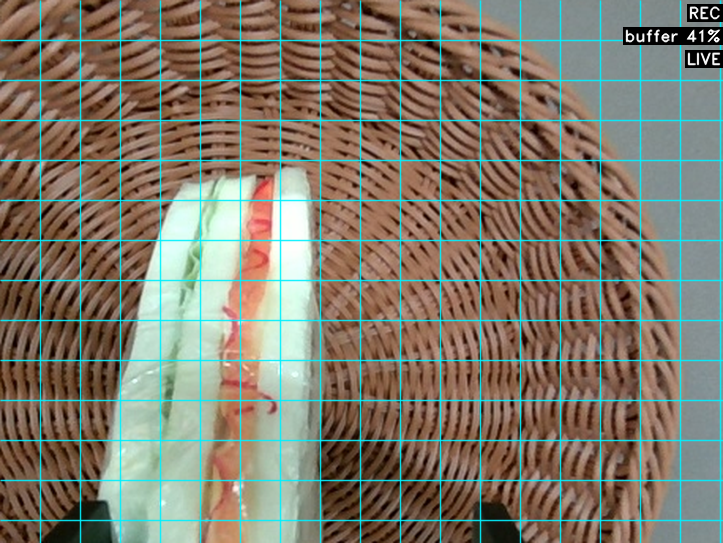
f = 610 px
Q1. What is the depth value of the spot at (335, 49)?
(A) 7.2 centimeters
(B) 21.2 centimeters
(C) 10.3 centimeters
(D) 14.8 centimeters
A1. (B)

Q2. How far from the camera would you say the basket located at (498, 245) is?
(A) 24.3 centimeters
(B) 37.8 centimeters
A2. (A)

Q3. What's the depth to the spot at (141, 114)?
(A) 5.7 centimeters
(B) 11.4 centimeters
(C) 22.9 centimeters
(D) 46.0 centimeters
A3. (C)

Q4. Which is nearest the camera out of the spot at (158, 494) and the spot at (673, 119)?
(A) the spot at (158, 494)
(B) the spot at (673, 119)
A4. (A)

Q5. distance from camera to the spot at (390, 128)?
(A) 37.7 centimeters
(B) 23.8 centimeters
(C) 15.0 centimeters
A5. (B)

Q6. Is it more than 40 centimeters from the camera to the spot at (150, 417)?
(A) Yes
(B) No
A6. (B)

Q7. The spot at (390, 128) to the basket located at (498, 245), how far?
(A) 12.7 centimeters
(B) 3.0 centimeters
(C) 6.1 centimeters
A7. (C)

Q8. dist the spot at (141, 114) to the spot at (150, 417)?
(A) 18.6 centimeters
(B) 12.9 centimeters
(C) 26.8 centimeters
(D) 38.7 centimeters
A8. (B)

